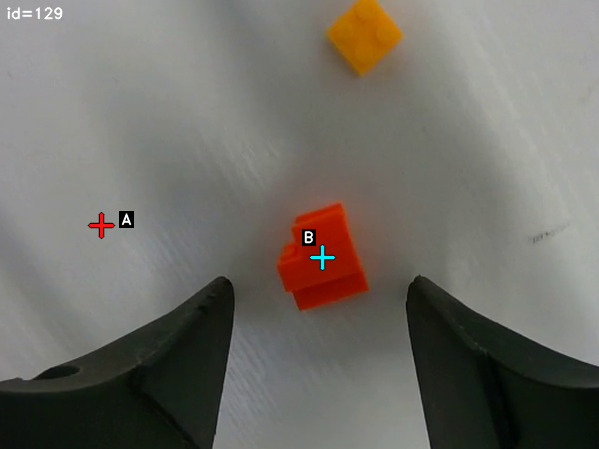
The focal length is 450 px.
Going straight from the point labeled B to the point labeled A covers 74 mm.
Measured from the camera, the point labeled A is 151 mm away.
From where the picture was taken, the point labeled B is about 134 mm away.
